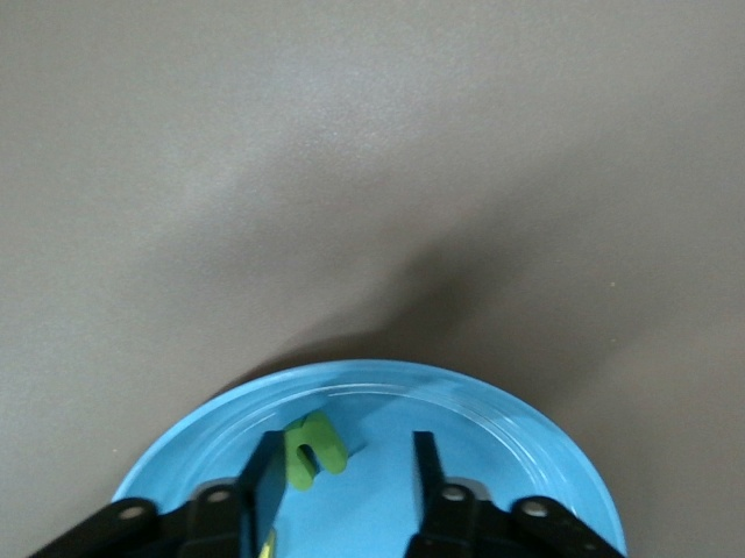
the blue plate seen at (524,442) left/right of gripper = right
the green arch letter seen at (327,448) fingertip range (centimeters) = 0.8
